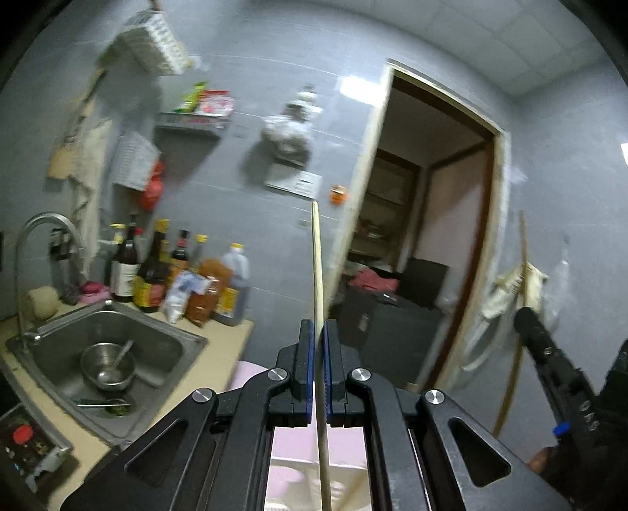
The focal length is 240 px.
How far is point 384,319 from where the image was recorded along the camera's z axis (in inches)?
48.70

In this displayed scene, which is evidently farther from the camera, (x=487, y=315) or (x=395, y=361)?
(x=395, y=361)

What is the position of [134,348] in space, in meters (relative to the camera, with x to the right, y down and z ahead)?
(-0.505, 0.234, 0.501)

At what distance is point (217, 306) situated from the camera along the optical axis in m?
0.689

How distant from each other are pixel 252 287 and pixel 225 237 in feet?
0.638

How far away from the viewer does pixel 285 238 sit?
0.793m

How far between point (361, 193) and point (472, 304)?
723mm

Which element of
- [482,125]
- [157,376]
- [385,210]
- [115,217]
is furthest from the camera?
[385,210]

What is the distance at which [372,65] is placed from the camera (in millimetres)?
752

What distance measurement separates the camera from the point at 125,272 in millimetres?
536

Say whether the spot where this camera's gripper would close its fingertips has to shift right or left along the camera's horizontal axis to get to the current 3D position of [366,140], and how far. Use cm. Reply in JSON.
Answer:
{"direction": "right", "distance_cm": 18.9}

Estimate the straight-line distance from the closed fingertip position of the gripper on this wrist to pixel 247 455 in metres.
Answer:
0.090

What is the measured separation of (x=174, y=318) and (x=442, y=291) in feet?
4.712

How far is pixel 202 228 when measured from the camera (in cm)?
75.5

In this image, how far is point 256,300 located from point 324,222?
1.160ft

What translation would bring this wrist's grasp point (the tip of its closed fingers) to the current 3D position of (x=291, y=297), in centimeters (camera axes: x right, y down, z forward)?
(-8.2, 7.8, 68.8)

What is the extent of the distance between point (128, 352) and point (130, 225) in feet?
1.191

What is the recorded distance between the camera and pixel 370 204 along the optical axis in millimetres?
2135

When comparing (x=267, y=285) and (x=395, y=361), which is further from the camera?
(x=395, y=361)

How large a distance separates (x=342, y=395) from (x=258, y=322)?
0.786 meters

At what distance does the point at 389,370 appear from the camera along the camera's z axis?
1283mm

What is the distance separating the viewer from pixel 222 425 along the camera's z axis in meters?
0.060

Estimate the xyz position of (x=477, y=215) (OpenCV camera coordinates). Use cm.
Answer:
(99.5, -30.3, 121.8)

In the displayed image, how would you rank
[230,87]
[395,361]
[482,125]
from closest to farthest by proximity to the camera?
[230,87]
[482,125]
[395,361]

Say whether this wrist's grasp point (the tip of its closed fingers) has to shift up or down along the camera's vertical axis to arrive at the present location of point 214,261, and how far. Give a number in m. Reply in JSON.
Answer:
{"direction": "up", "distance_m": 0.044}

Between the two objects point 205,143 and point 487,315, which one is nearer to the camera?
point 205,143

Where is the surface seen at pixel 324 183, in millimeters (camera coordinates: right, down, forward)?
(32, -276, 788)
